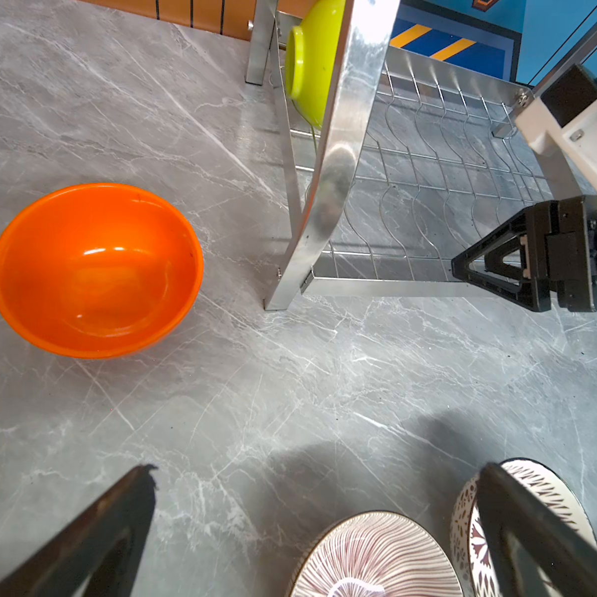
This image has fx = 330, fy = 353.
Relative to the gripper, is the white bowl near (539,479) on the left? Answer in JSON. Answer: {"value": false}
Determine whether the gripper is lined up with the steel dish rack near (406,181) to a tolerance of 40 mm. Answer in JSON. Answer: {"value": false}
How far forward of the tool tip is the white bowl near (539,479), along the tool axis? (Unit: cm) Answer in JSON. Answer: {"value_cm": 10.4}
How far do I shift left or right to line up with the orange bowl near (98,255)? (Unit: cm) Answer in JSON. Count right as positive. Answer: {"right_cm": -15.2}
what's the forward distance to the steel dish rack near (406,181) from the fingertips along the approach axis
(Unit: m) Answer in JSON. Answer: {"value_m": 0.361}
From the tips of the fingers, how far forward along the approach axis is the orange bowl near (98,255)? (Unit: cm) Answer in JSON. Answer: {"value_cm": 15.5}
